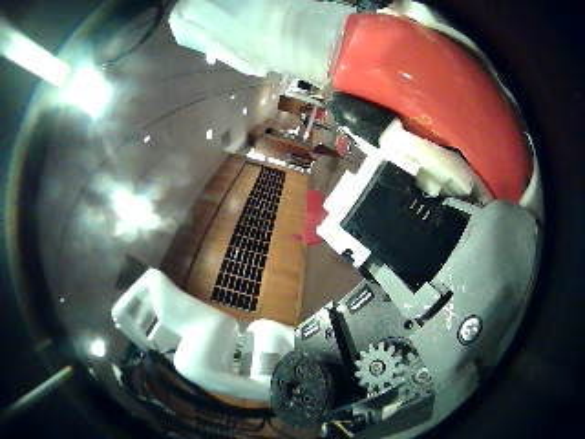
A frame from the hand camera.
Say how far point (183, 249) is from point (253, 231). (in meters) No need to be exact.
1.6 metres
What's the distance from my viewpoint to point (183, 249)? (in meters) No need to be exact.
2.4 metres
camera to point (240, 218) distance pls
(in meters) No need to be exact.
3.2 metres
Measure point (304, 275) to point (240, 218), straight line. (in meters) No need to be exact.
1.9 metres
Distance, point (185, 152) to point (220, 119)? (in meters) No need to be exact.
1.3 metres
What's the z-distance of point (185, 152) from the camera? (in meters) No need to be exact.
2.2 metres
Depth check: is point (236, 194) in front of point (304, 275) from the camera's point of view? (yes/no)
no
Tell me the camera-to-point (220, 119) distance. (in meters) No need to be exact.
2.8 metres
